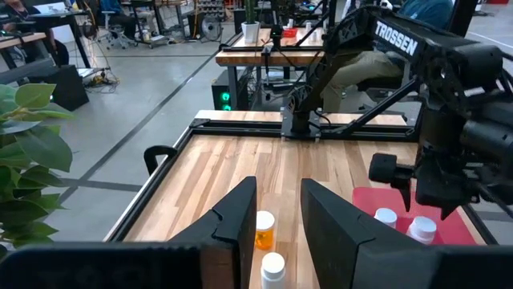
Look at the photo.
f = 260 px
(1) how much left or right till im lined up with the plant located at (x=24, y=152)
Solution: 160 mm left.
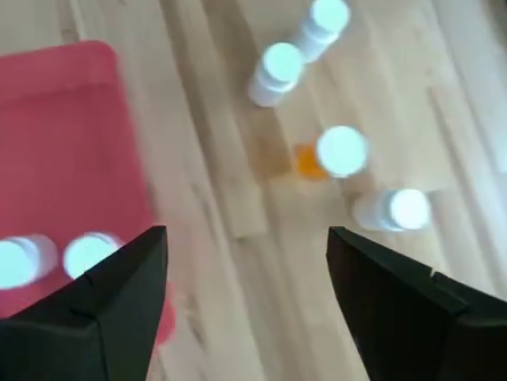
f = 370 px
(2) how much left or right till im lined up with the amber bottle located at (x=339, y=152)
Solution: 95 mm right.
